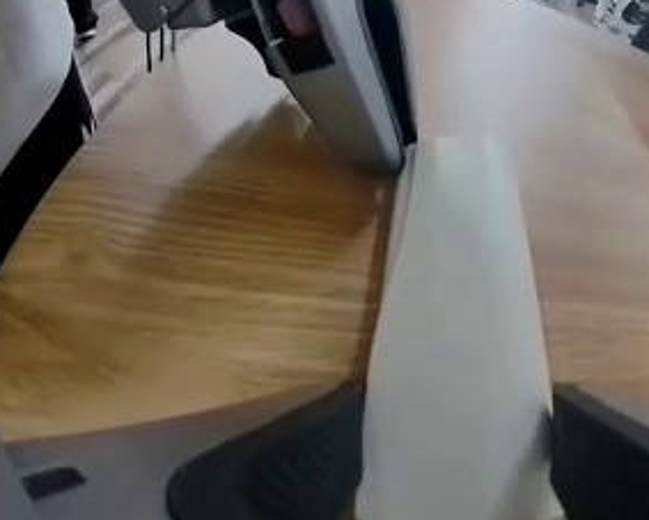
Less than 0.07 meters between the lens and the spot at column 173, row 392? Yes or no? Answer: no
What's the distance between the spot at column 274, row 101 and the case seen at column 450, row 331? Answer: 0.165 meters
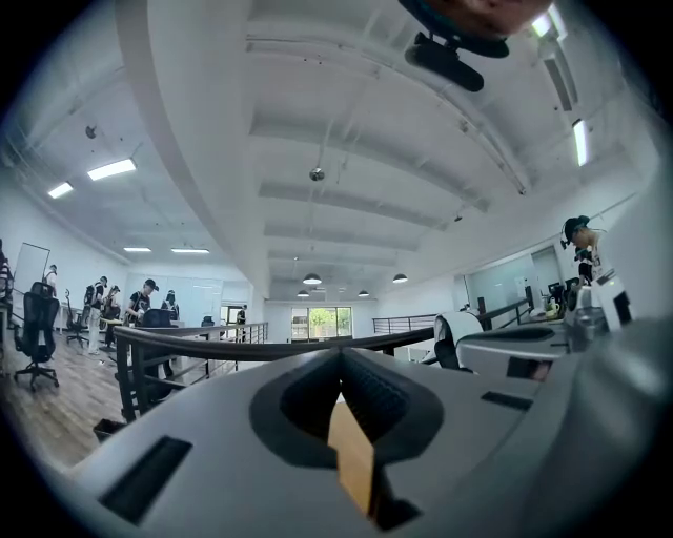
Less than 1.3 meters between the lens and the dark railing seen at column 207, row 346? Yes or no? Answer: yes
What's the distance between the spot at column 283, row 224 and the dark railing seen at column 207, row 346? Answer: 3.942 meters
